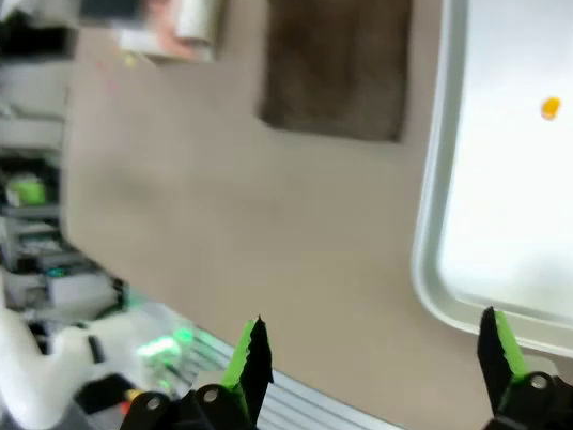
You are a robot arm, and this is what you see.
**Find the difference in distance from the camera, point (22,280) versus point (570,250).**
161.5 centimetres

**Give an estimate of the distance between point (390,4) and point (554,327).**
31.4 centimetres

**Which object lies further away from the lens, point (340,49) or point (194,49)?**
Point (194,49)

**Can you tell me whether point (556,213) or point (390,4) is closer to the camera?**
Point (556,213)

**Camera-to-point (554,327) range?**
25.1 centimetres

